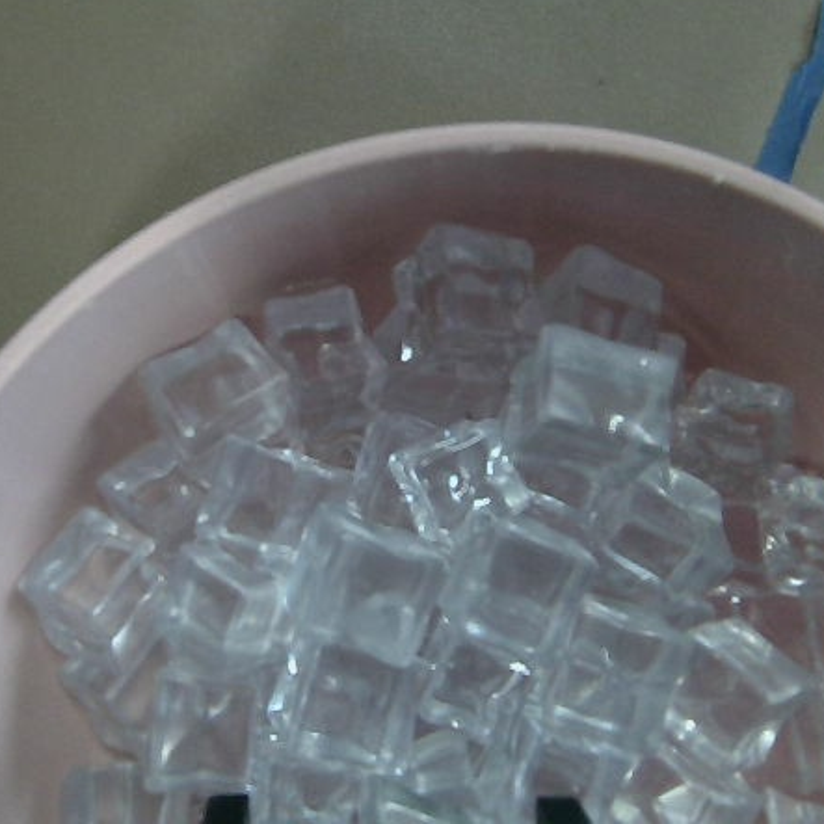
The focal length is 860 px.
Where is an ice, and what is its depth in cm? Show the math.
Location: (731, 434)
Edge pixels: (718, 490), (746, 379)
Size in the image = sqrt((746 - 718)^2 + (490 - 379)^2) = 114 px
Physical size ≈ 2.4 cm
Distance = focal length * physical size / size in the image = 860 * 2.4 / 114 = 18.1 cm
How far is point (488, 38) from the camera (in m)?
0.220
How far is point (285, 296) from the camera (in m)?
0.177
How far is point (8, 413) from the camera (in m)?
0.131
